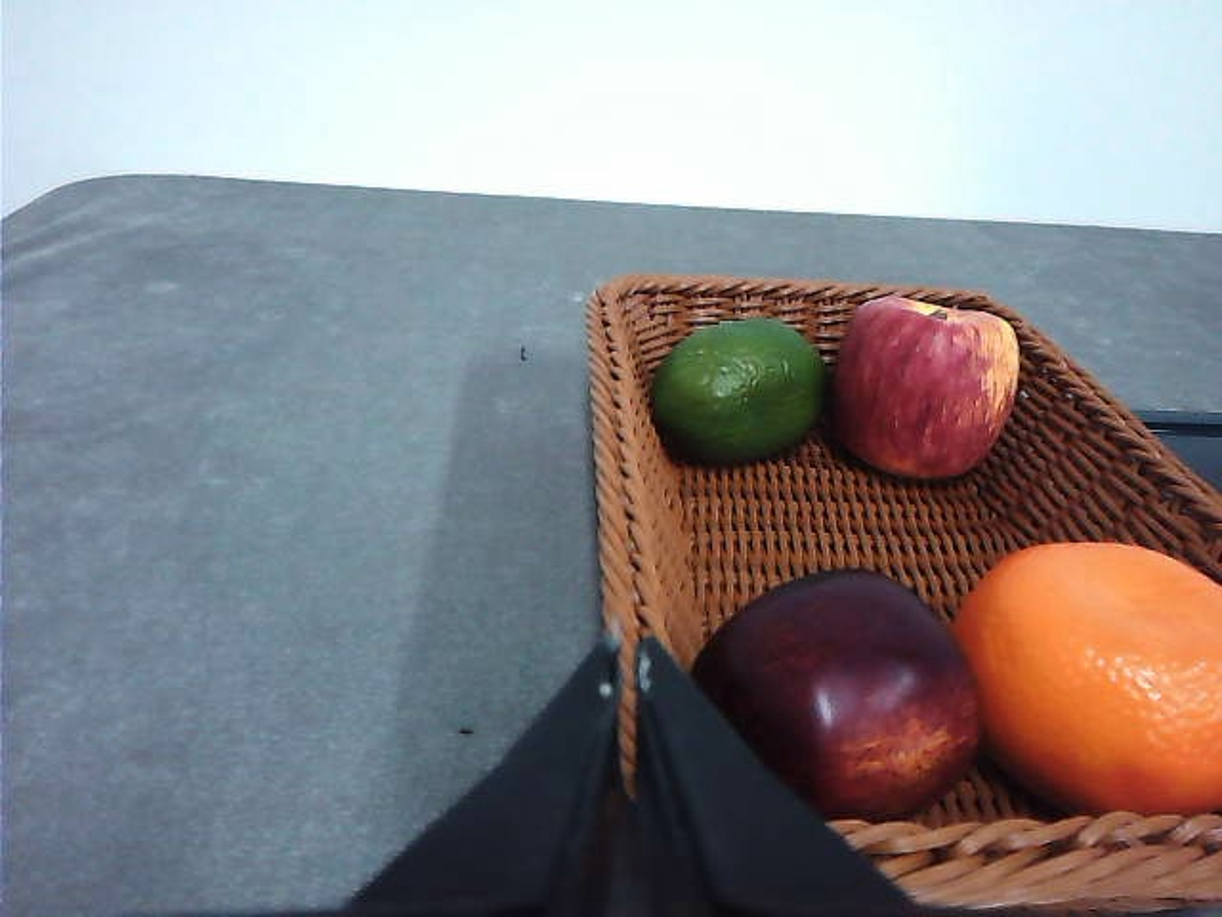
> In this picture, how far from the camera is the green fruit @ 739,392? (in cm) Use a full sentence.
The estimated depth of the green fruit @ 739,392 from the camera is 33.4 cm.
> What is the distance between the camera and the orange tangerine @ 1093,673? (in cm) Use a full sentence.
The picture puts the orange tangerine @ 1093,673 at a depth of 20.6 cm.
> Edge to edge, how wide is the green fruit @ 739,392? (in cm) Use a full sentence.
The width across the green fruit @ 739,392 works out to 7.2 cm.
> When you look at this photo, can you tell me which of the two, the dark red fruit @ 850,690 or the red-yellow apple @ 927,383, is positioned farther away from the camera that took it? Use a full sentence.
Of the two, the dark red fruit @ 850,690 and the red-yellow apple @ 927,383, the farther is the red-yellow apple.
